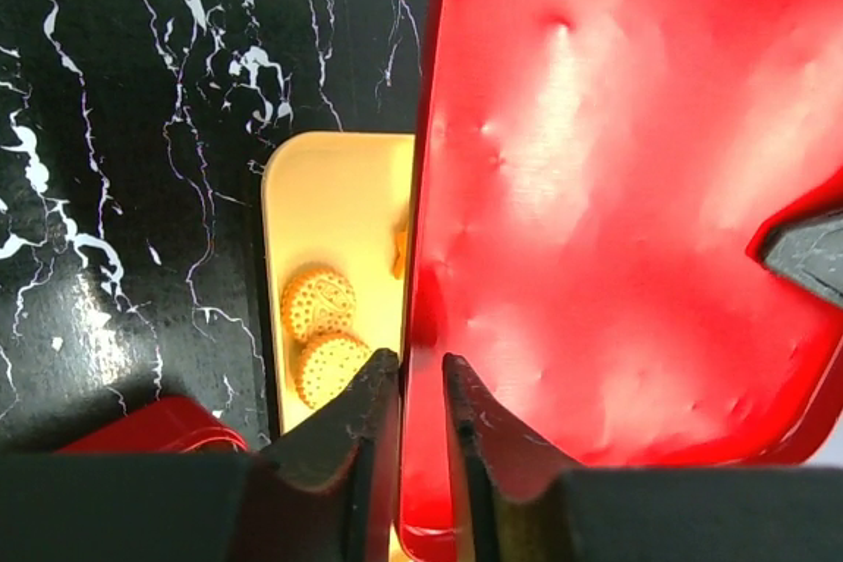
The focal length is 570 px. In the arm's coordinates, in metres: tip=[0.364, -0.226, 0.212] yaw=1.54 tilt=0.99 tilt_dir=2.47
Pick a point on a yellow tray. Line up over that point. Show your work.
Yellow tray: pixel (336, 188)
Going straight down, the gripper lands at: (413, 356)
Offset right in the picture ≈ 0.099 m, ignoring height (the point only appears left of the landing spot because of the viewpoint)
Offset up in the picture ≈ 0.051 m
Picture right, in the arm's axes = (cos(yaw), sin(yaw)) = (cos(1.54), sin(1.54)) = (0.031, 1.000)
Picture up, in the arm's axes = (-sin(yaw), cos(yaw)) = (-1.000, 0.031)
Move = offset right × picture right + offset up × picture up = 0.099 × (0.031, 1.000) + 0.051 × (-1.000, 0.031) = (-0.048, 0.101) m
Goal = tip + move = (0.364, -0.226) + (-0.048, 0.101) = (0.316, -0.125) m
Length of the move = √((-0.048)² + 0.101²) = 0.112 m
Lined up before the move (within 0.02 m)? 0.112 ≥ 0.02, so no
